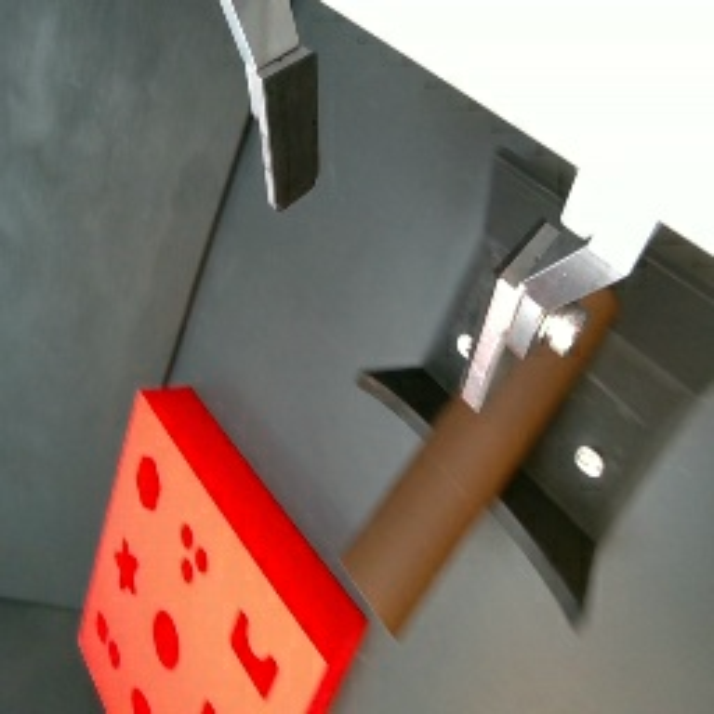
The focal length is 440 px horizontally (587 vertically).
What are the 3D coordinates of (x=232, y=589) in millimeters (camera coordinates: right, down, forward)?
(-81, 121, 305)

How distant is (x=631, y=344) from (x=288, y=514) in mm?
246

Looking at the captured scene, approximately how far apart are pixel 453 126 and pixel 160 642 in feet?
1.229

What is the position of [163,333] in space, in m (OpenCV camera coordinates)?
(-0.171, -0.019, 0.402)

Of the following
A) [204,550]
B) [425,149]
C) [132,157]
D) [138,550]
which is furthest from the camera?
[138,550]

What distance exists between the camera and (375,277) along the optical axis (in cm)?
29.5

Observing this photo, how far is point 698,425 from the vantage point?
0.656ft

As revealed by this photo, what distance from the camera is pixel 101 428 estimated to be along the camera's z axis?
426 mm

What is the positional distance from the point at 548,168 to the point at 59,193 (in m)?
0.358

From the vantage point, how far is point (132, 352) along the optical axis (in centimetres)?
40.3

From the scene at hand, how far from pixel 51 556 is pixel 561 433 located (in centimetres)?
51.4

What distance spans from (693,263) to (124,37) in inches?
14.71

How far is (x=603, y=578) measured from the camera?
0.730ft

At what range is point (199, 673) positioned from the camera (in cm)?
32.8

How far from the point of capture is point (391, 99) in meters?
0.286

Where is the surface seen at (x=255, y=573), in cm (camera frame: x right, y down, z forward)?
(-6.3, 10.7, 29.3)

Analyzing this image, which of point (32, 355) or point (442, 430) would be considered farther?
point (32, 355)

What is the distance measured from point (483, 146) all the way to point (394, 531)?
0.175 m

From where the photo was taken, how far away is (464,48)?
7.6cm

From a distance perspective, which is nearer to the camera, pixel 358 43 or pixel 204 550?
pixel 358 43

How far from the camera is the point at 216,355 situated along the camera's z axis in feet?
1.264

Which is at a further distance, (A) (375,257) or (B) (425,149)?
(A) (375,257)

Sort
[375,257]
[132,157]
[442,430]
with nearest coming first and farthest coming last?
[442,430] < [375,257] < [132,157]
